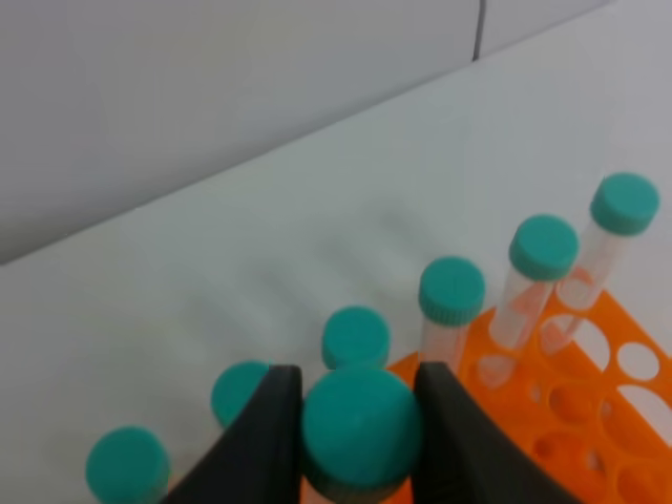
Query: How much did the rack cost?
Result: The photo can't tell.
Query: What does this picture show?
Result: A dark gripper is at a teal-capped tube, with more clear tubes with teal caps in and around an orange rack on a pale surface.
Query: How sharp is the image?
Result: The image looks somewhat soft and slightly blurry.
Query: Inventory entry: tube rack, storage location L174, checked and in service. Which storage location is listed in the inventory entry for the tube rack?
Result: The listed storage location is L174.
Query: Give the depth of point column 379, row 247 relative to the camera. In millimeters, please. Roughly is fine.
Result: Estimated at 347 millimeters.
Query: Depth reading at point column 167, row 450? In millimeters, please. Roughly is fine.
Result: Estimated at 285 millimeters.
Query: What's the range from the camera to the test tube at pixel column 359, row 432? In millimeters, please. Roughly is fine.
Result: Around 101 millimeters.
Query: Compare the depth of point column 632, row 435 and point column 435, row 143. Which is farther?
Result: That would be point column 435, row 143.
